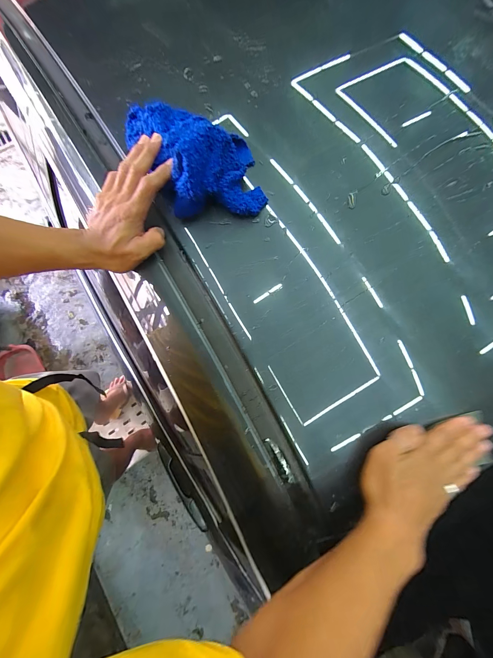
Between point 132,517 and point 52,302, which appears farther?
point 52,302

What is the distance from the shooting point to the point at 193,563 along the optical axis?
4.823ft

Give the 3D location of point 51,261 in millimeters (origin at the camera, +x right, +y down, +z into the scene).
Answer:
(-253, -87, 331)

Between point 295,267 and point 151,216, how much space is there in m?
0.748

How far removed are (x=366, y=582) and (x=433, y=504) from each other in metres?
0.116

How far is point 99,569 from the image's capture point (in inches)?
56.63

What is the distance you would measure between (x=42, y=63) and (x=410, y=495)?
887 millimetres

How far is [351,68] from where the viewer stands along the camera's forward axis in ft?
4.129

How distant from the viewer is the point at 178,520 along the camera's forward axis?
1.546 m

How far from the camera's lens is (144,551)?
1.475 m

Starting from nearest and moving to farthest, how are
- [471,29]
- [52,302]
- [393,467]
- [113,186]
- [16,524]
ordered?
[16,524]
[393,467]
[113,186]
[471,29]
[52,302]

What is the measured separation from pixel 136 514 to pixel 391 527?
5.822 feet

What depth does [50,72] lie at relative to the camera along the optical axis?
1.502 feet

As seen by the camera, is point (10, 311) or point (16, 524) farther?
point (10, 311)

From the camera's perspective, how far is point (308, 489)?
32.6 cm

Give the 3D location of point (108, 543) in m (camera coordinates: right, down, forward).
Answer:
(-0.803, 1.246, 1.481)

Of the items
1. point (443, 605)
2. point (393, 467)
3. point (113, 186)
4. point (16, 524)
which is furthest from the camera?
point (443, 605)

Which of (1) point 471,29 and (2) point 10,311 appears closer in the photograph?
(1) point 471,29

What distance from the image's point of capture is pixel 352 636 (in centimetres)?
21.5

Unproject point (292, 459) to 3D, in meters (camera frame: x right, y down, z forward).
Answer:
(0.059, 0.169, 0.331)

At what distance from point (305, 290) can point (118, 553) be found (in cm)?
178.9

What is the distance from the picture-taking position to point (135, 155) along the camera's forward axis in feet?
1.113

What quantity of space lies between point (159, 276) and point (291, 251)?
0.717 meters
